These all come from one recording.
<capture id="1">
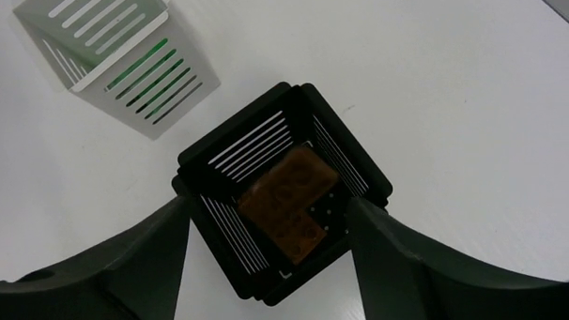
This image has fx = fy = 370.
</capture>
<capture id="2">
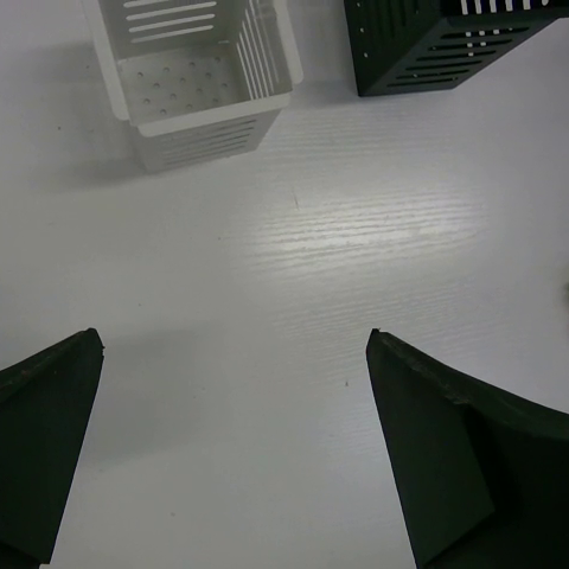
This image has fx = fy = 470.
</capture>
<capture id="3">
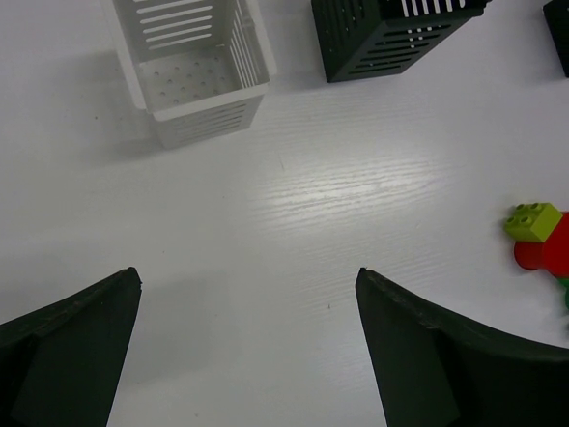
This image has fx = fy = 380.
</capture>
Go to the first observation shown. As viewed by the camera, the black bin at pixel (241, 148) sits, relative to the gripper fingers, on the left.
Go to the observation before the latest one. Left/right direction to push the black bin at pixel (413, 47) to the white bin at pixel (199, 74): left.
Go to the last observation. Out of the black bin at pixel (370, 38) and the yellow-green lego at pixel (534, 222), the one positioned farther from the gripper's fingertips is the yellow-green lego.
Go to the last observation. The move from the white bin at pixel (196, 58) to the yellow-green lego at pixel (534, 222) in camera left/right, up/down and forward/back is 298 mm right, 137 mm down and 21 mm forward.
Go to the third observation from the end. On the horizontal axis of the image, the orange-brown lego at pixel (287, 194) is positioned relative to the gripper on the right.
